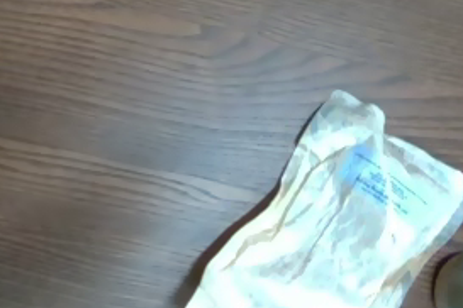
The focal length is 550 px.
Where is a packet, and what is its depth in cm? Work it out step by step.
Pixel: (311, 275)
Endpoints: (267, 207), (401, 302)
Span in the image = √((401 - 267)² + (302 - 207)²) = 164 px
Real span ≈ 12.3 cm
Distance from the camera = focal length × real span / span in the image = 550 × 12.3 / 164 = 41.2 cm
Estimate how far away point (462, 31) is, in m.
0.491
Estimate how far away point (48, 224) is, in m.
0.417
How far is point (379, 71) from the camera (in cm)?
47.4
